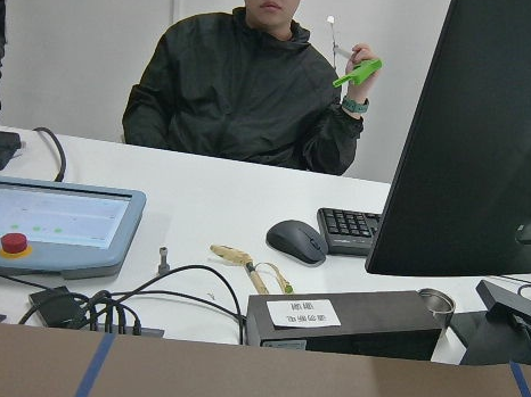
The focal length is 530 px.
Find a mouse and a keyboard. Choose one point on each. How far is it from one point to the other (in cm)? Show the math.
Mouse: pixel (292, 237), depth ≈ 84.4 cm
Keyboard: pixel (348, 231), depth ≈ 91.4 cm
Gap across the image ≈ 9.1 cm
Depth gap = 91.4 − 84.4 = 7.0 cm
Distance = √(gap across the image² + depth gap²) = √(9.1² + 7.0²) = 11.5 cm
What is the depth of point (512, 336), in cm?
70.6
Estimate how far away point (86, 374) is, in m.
0.44
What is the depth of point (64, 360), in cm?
44.4
